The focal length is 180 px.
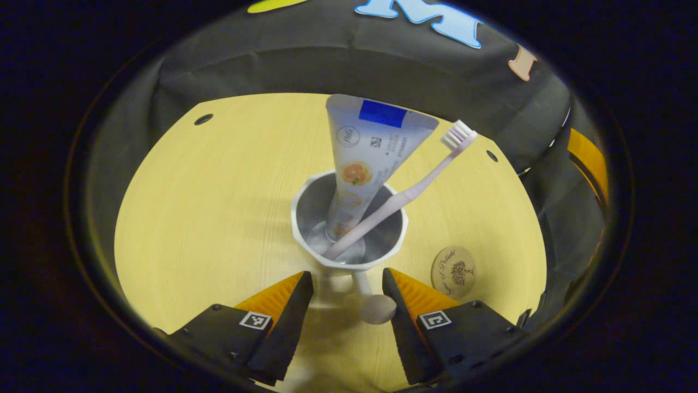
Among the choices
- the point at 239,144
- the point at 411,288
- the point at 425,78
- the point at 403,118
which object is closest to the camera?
the point at 403,118

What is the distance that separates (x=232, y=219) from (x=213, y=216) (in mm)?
33

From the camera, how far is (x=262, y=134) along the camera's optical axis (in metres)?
0.283

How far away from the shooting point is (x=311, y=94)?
0.400 metres

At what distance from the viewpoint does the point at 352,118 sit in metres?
0.071

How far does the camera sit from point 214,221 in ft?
0.603

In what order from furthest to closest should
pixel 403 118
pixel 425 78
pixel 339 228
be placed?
pixel 425 78, pixel 339 228, pixel 403 118

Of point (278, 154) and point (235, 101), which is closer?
point (278, 154)

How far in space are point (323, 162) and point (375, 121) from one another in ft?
0.678

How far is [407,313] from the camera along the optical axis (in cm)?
7.6

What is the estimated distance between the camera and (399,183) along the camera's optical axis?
277 mm

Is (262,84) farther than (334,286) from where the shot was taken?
Yes

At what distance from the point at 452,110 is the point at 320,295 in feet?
2.116

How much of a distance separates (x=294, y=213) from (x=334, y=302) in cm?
13.6

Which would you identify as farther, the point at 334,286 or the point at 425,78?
the point at 425,78

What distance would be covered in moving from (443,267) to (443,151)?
297 millimetres

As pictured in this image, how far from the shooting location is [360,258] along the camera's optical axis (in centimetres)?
19.9

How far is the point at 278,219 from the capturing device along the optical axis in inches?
8.13

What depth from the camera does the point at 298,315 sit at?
0.310 feet

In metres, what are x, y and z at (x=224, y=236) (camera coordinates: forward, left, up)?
(0.178, 0.157, -0.050)

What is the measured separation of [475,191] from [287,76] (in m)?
0.604

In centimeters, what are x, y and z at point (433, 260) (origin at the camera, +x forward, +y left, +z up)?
(21.2, -12.1, -9.3)

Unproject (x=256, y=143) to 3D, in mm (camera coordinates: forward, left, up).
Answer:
(267, 166, 119)
